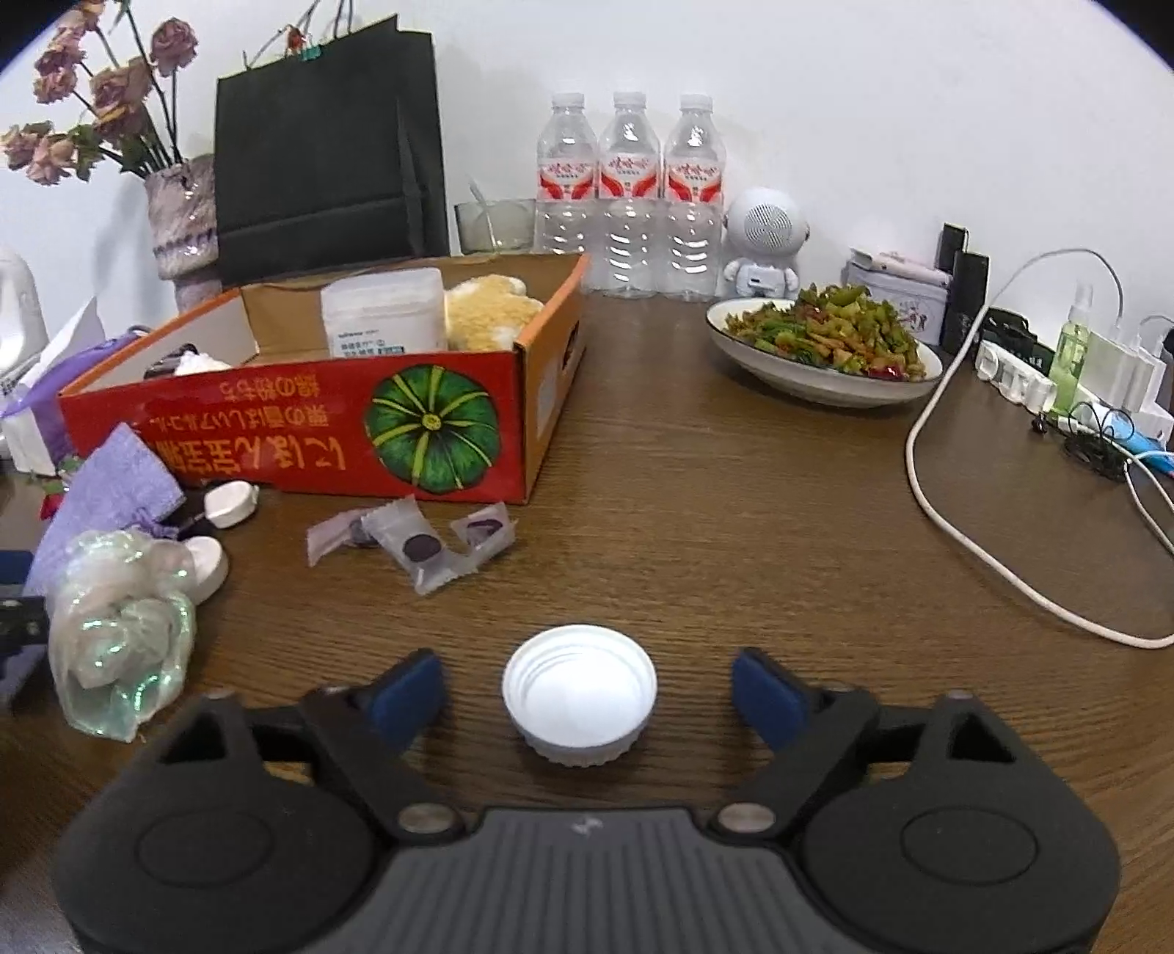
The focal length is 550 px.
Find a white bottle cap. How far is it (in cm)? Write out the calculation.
Pixel: (577, 687)
Edge pixels: (503, 676), (650, 712)
Apparent span = √((650 - 503)² + (712 - 676)²) = 151 px
True span ≈ 4.0 cm
Depth = focal length · true span / apparent span = 550 · 4.0 / 151 = 14.6 cm
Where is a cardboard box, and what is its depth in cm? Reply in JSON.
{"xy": [303, 419], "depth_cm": 21.4}
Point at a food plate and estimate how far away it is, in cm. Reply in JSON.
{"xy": [821, 385], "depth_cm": 29.5}
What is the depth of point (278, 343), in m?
0.425
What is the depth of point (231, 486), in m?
0.230
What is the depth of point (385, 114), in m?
0.375
